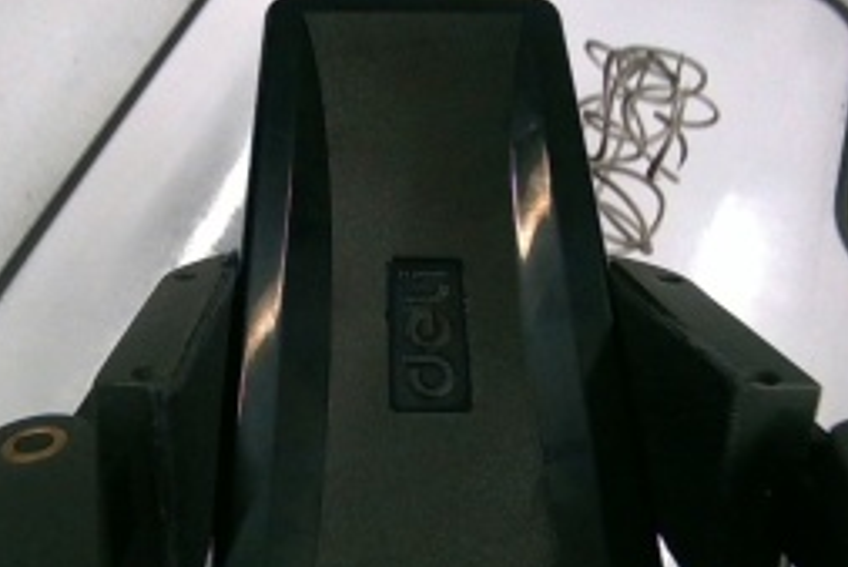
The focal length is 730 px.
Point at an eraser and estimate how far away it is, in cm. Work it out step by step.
Pixel: (424, 330)
Opposite edges: (243, 330), (611, 330)
Span in the image = 611 - 243 = 368 px
Actual span: about 4.2 cm
Depth = focal length * actual span / span in the image = 730 * 4.2 / 368 = 8.3 cm
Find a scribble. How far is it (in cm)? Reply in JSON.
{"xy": [645, 129], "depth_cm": 17.2}
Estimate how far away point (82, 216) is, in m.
0.157
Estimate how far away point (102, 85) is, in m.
0.175
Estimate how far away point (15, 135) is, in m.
0.168
